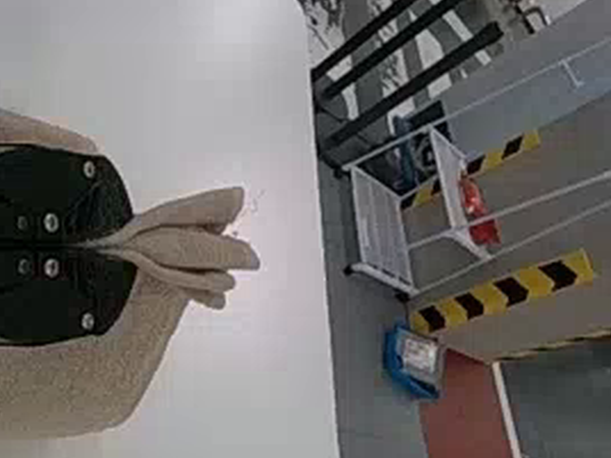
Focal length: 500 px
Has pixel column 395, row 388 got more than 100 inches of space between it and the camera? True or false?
False

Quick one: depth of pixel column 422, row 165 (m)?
I'd say 2.596 meters.

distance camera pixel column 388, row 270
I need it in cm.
I'd say 219.2 centimeters.

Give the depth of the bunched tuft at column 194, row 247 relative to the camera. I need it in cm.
The camera is 19.7 centimeters from the bunched tuft at column 194, row 247.

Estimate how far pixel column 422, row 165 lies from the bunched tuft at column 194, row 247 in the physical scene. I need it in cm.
~251.0 centimeters

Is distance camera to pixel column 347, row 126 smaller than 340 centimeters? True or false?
True

